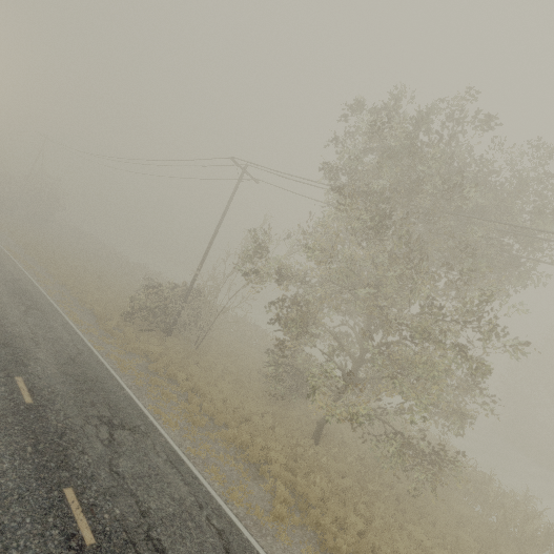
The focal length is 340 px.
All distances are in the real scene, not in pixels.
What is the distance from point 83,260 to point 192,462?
31902mm

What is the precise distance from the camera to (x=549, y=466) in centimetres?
3377

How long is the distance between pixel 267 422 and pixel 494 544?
963cm

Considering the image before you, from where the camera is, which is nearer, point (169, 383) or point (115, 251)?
point (169, 383)

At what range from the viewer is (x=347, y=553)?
29.6 ft

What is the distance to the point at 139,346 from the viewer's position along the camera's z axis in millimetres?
17346

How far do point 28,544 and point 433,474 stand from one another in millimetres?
12555

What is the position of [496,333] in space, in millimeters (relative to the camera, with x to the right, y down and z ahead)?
(6479, 1743, 10419)

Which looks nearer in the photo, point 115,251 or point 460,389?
point 460,389

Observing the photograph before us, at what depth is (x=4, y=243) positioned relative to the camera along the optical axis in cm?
2792

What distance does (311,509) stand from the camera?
997cm

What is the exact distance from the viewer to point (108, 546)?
6.07 metres

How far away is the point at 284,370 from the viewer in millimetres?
17577

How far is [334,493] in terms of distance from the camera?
11510 mm

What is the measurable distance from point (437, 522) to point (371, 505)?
2776mm

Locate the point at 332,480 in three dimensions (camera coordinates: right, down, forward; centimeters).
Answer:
(193, 723, 1160)

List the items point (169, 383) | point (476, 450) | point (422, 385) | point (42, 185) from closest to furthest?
point (422, 385), point (169, 383), point (476, 450), point (42, 185)

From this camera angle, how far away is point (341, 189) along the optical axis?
11061 millimetres

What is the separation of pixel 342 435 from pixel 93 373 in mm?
12786

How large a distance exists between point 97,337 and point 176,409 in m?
6.71

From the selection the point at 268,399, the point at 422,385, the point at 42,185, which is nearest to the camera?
the point at 422,385

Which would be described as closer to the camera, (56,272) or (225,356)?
(225,356)
